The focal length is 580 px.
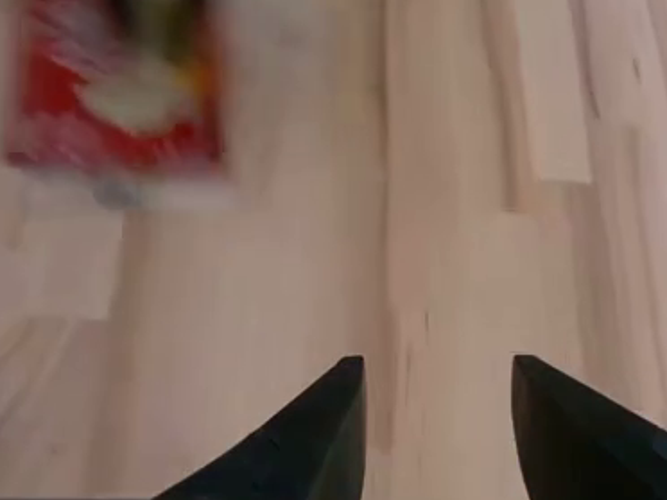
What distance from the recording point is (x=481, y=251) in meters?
0.334

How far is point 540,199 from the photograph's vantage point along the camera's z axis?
0.353 metres

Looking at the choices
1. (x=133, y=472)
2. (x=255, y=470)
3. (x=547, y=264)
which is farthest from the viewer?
(x=547, y=264)

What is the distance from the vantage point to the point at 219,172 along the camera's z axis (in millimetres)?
329

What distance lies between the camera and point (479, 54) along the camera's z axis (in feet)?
1.284

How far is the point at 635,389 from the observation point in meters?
0.315

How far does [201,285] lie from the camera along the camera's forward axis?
304mm

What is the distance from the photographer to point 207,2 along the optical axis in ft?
1.226

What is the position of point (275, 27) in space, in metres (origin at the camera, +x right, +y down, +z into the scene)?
(-0.035, -0.139, 0.374)

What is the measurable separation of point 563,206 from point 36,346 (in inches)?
11.89

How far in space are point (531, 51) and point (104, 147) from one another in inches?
11.22

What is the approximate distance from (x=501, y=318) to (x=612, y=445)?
0.869 feet

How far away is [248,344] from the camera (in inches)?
11.66

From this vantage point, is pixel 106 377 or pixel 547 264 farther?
pixel 547 264

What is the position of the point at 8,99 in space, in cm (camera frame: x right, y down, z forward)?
(-17.1, -7.9, 32.8)

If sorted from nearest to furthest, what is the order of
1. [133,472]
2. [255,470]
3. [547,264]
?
[255,470]
[133,472]
[547,264]

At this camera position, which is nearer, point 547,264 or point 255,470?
point 255,470

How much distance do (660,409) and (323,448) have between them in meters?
0.318

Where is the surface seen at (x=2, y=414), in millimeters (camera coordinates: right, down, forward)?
(-147, 74, 269)

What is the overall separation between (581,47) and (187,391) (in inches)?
13.93

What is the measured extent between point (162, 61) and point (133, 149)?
56 millimetres

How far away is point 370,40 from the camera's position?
1.252 ft

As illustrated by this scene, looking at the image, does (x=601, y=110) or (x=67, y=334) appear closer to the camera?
(x=67, y=334)
